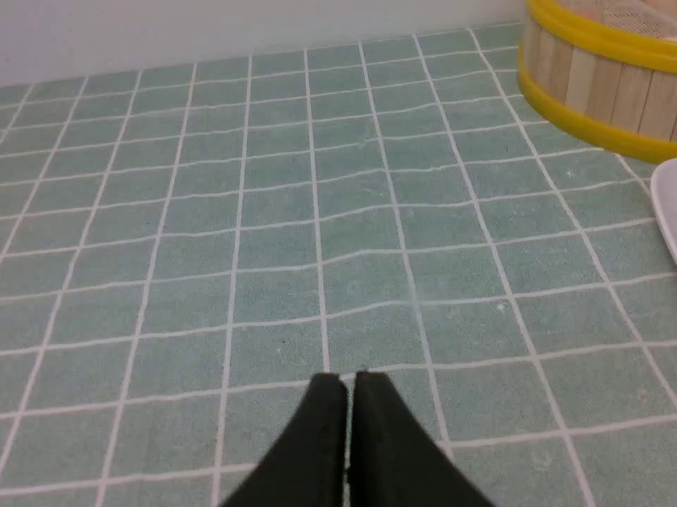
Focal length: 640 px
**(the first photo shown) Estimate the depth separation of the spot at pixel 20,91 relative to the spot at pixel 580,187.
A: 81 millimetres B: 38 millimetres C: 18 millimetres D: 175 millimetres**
D

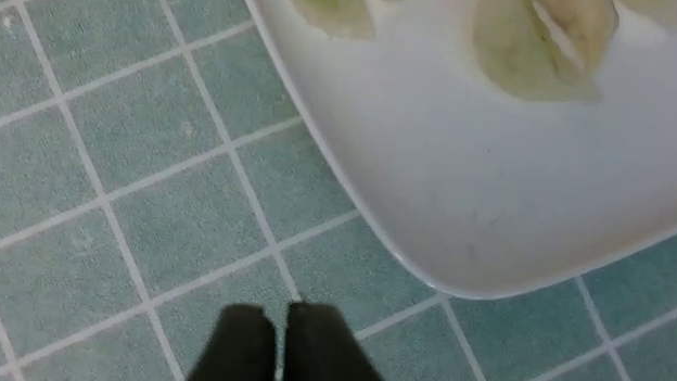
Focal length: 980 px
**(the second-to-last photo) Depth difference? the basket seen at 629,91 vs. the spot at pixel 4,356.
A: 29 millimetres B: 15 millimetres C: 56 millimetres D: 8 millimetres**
C

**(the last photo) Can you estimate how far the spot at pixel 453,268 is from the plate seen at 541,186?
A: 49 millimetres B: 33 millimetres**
A

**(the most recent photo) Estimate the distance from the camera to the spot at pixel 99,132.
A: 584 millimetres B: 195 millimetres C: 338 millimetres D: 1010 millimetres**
C

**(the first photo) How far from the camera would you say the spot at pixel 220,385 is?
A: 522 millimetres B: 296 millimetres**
B

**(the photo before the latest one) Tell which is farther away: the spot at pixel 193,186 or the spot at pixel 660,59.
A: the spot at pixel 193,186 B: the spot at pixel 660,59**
A

